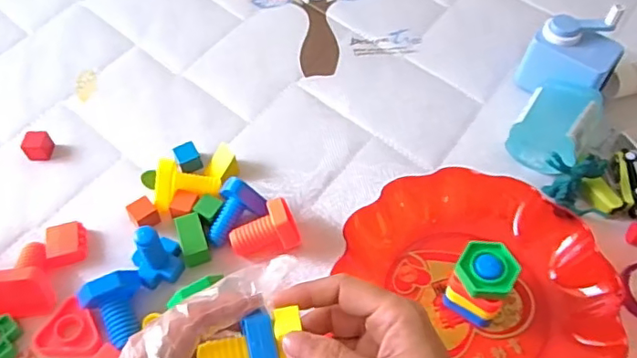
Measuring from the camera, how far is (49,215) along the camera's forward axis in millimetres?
497

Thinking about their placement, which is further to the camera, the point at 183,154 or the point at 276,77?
the point at 276,77

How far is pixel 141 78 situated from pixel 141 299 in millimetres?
244

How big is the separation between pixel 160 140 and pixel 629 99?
0.480 meters

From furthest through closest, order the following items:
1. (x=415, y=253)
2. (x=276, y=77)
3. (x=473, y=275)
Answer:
1. (x=276, y=77)
2. (x=415, y=253)
3. (x=473, y=275)

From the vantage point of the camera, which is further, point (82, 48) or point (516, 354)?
point (82, 48)

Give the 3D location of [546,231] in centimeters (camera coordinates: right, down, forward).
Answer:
(19.0, 4.4, 46.8)

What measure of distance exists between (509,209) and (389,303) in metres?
0.230

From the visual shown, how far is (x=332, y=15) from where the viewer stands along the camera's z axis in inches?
25.19

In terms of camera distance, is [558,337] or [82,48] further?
[82,48]

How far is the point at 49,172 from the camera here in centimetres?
52.3

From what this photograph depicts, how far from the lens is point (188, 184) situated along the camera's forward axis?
1.632 ft

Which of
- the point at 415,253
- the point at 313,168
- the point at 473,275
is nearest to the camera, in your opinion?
the point at 473,275

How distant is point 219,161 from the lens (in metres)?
0.507

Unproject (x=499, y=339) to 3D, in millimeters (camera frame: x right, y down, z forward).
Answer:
(140, 124, 434)

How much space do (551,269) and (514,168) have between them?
0.360 ft

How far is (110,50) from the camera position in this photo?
0.602 meters

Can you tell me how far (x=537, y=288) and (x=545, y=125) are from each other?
0.161 metres

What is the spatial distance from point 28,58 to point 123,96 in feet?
0.403

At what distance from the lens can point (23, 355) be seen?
423mm

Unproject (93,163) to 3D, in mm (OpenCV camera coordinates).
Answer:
(-212, -14, 530)

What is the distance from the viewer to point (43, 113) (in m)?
0.558

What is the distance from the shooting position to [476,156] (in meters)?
0.530
